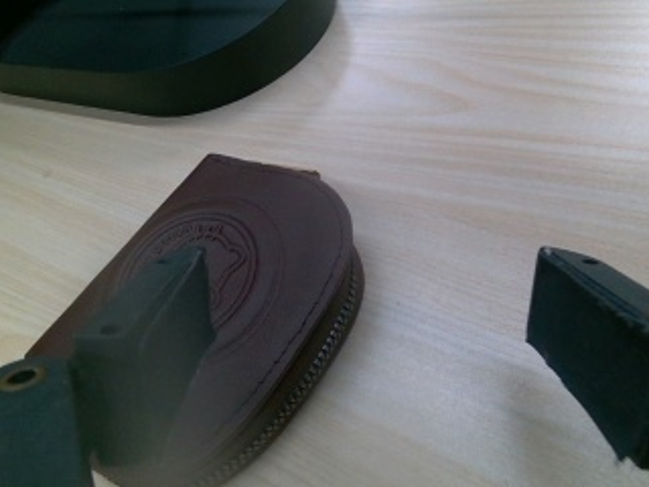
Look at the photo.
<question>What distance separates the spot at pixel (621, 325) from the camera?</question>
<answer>69 millimeters.</answer>
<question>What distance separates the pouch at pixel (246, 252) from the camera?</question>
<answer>144 millimeters.</answer>
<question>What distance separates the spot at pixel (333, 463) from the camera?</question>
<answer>128 millimeters.</answer>
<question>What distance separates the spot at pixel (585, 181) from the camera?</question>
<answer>155 millimeters.</answer>
